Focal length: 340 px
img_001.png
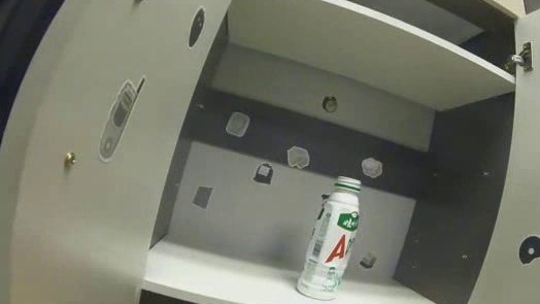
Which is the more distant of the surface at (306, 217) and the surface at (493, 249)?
The surface at (306, 217)
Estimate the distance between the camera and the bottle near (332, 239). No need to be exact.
About 44 centimetres
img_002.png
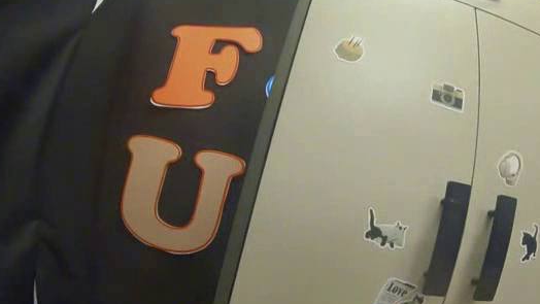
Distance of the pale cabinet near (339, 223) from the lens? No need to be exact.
About 36 centimetres
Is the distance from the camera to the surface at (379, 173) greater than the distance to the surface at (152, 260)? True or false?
False
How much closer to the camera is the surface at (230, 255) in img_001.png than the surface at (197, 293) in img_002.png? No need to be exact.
17 centimetres
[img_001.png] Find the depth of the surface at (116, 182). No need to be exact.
About 21 centimetres
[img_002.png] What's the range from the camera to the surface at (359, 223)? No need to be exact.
About 36 centimetres
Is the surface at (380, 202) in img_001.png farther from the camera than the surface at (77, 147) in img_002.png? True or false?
False
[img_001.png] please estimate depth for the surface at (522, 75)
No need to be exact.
About 41 centimetres
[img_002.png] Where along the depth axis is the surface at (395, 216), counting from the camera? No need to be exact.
About 36 centimetres
